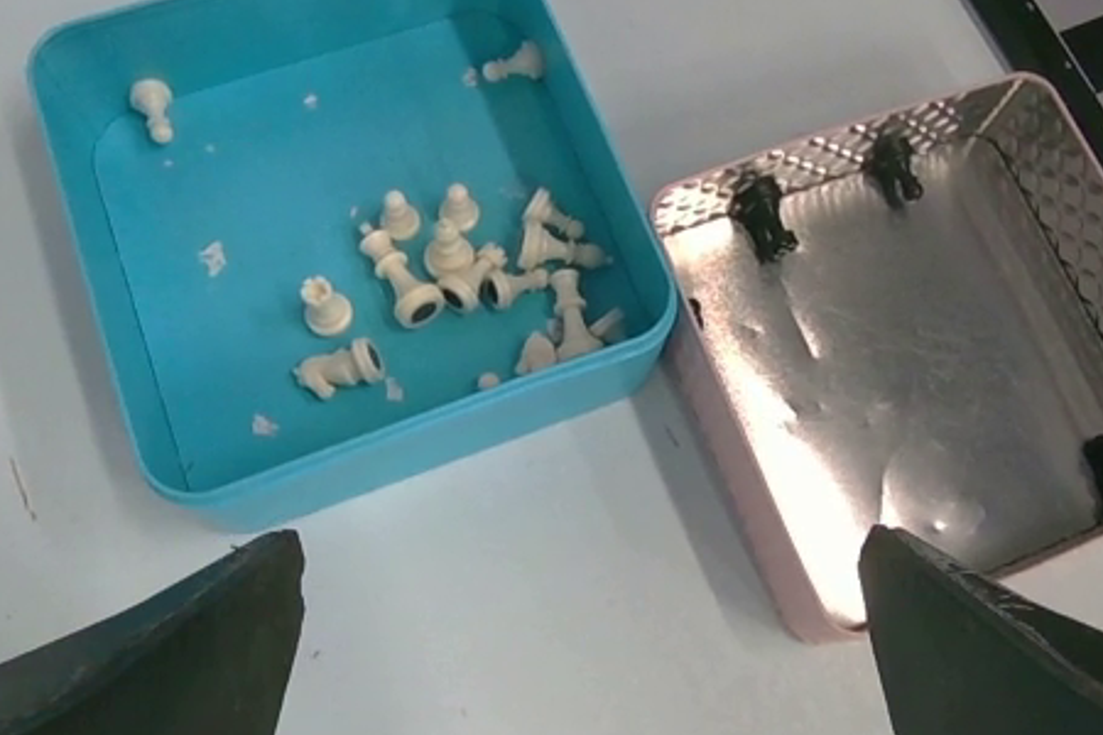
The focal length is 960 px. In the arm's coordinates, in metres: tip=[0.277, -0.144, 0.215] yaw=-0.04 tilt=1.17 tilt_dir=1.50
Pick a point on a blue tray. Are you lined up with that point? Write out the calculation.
Blue tray: at (317, 72)
Going straight down, the gripper lands at: (553, 635)
Error right in the image ~ -0.100 m
Error up in the image ~ 0.228 m
Image right, in the arm's axes = (cos(yaw), sin(yaw)) = (cos(-0.04), sin(-0.04)) = (0.999, -0.040)
Image up, in the arm's axes = (-sin(yaw), cos(yaw)) = (0.040, 0.999)
Move = error right * image right + error up * image up = -0.100 * (0.999, -0.040) + 0.228 * (0.040, 0.999) = (-0.091, 0.232) m
New position = tip + move = (0.277, -0.144) + (-0.091, 0.232) = (0.186, 0.088) m
Distance to move = sqrt((-0.091)**2 + 0.232**2) = 0.249 m
Lined up (within 0.02 m)? 0.249 >= 0.02, so no
